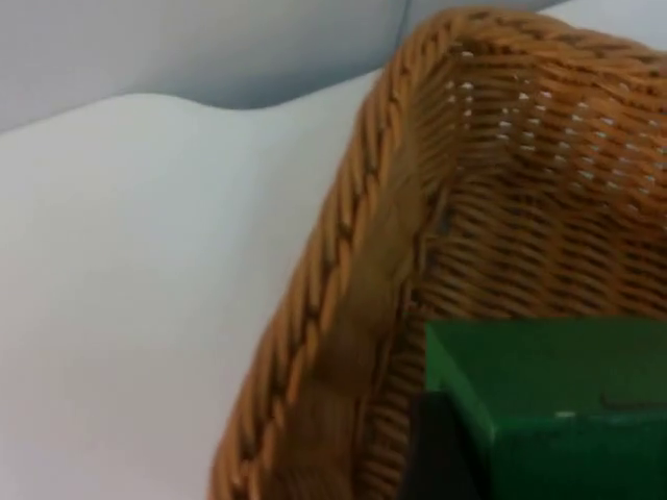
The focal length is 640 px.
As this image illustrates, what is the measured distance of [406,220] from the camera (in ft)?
0.718

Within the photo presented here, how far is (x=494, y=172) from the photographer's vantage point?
24.4cm

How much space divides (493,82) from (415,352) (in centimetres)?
9.6

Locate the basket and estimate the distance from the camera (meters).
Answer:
(344, 272), 0.172 meters

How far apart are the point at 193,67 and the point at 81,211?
77 millimetres

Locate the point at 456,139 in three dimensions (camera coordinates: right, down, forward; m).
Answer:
(0.043, -0.045, 0.232)

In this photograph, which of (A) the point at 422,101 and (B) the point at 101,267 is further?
(B) the point at 101,267

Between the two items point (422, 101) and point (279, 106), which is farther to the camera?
point (279, 106)

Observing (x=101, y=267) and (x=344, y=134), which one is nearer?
(x=101, y=267)

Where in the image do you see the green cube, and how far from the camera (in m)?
(552,407), 0.093 m

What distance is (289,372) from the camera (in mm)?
160

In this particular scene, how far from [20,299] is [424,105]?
0.156 meters

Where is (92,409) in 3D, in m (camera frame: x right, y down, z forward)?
(-0.082, 0.049, 0.216)

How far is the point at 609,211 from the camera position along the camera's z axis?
24.2cm

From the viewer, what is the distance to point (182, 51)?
25.9 centimetres

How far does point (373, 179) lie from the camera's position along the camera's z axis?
0.602ft

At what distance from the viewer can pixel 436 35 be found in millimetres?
203

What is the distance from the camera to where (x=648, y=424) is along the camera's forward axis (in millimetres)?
91

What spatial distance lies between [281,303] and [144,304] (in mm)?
84
